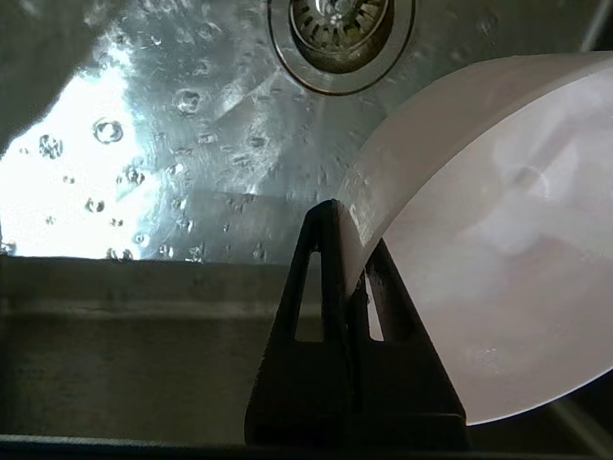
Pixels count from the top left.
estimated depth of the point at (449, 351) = 173 mm.
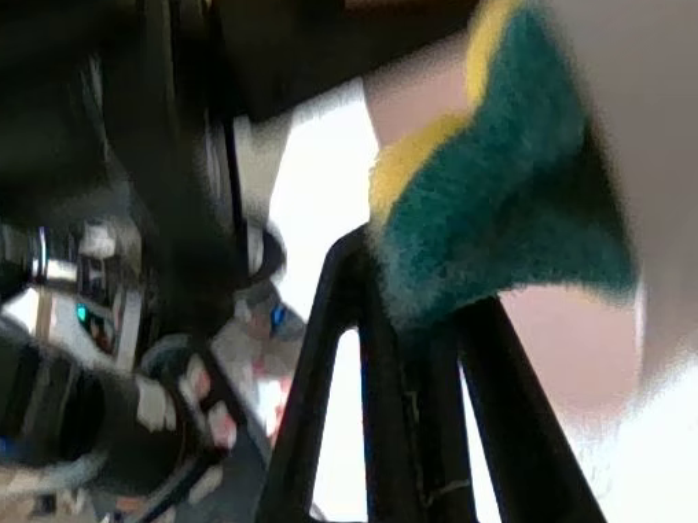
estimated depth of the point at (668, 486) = 320 mm.
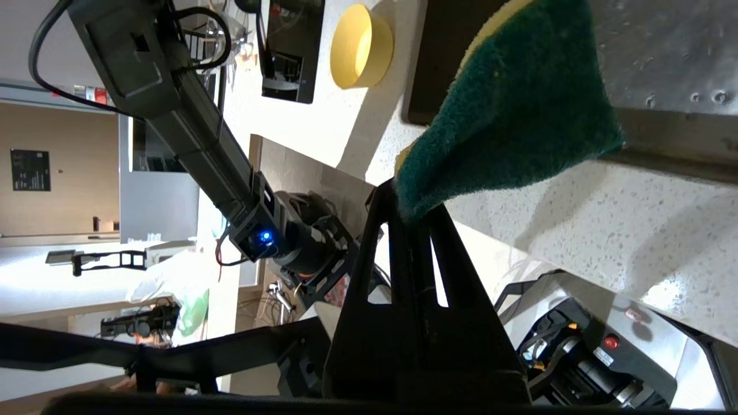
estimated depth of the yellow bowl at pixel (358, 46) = 624 mm.
